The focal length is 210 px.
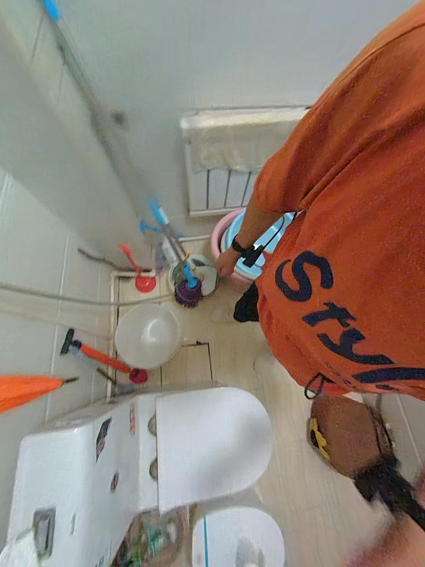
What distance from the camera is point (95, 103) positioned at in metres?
0.705

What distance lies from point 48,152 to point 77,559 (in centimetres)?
122.6

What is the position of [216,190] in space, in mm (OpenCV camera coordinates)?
(23, -490, 1090)

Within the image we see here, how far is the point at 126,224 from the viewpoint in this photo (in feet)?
3.837

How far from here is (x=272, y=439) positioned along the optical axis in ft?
3.896

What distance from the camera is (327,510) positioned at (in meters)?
1.138

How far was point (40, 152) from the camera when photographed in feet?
2.364

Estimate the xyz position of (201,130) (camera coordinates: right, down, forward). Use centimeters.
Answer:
(-4.1, -55.5, 75.4)

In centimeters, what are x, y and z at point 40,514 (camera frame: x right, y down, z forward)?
(-38.9, 52.3, 46.9)

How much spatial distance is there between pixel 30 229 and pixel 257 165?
1024mm

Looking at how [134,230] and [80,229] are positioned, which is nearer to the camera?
[80,229]

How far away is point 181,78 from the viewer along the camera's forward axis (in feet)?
2.388

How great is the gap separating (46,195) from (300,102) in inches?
41.71

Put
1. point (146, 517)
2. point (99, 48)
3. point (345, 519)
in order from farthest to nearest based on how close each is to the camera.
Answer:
point (345, 519) > point (146, 517) > point (99, 48)

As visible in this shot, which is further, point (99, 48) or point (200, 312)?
point (200, 312)

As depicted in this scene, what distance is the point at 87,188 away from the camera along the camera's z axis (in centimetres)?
91.3

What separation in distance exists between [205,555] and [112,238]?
153.0 centimetres

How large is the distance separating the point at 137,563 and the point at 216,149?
5.635 ft

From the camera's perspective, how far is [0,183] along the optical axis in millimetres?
713

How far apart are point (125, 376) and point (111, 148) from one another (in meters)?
1.083

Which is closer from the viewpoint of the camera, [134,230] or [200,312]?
[134,230]

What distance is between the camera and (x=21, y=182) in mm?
742

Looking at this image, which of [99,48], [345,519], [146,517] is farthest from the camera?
[345,519]
